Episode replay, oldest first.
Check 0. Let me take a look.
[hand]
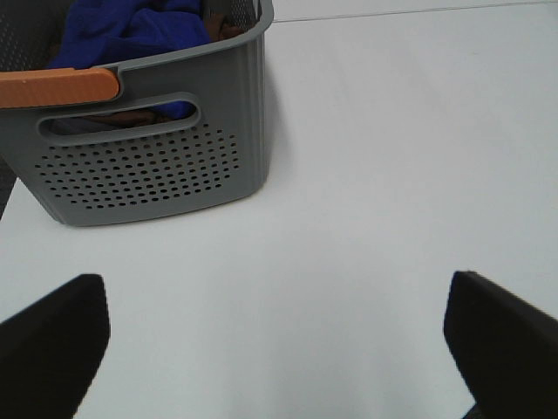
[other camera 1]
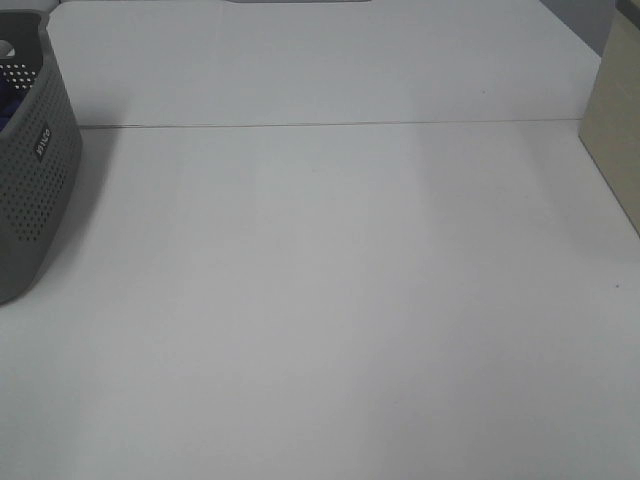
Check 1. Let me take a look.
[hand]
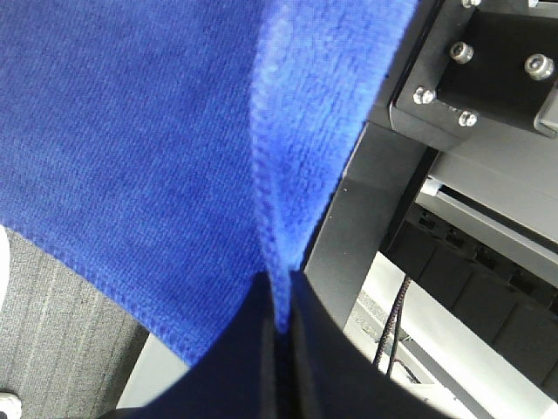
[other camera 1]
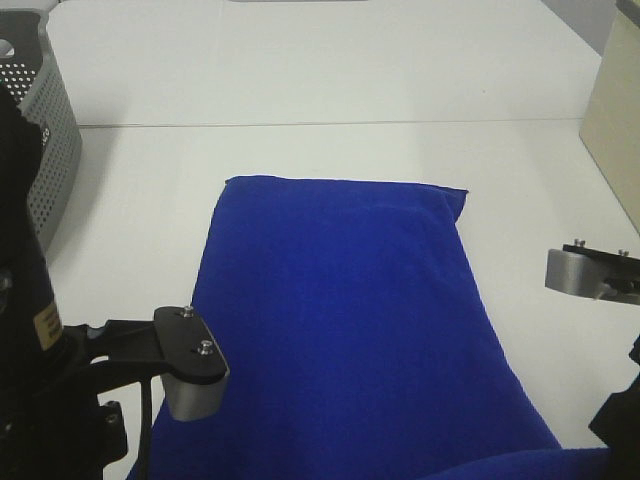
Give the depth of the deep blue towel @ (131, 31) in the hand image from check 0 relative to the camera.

It's 20.6in away.

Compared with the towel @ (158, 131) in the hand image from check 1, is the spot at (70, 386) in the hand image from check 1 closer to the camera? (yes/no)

no

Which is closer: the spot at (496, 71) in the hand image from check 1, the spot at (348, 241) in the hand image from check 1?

The spot at (496, 71) in the hand image from check 1 sits closer.

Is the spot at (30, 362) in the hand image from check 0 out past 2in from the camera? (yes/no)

yes

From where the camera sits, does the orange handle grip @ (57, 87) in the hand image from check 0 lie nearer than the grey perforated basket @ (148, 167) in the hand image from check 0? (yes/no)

yes

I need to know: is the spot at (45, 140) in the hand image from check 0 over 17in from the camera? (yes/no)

no

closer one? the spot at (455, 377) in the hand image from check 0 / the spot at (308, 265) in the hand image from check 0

The spot at (455, 377) in the hand image from check 0 is nearer.

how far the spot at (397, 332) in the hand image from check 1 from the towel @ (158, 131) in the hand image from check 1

They're about 12.2in apart.

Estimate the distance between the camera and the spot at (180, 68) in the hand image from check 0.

I'd say 12.1in.

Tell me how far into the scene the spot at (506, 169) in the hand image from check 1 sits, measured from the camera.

Approximately 11.5in.

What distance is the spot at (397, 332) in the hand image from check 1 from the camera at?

Approximately 15.3in.

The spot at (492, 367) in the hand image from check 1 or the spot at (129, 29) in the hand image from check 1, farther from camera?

The spot at (492, 367) in the hand image from check 1 is the more distant one.

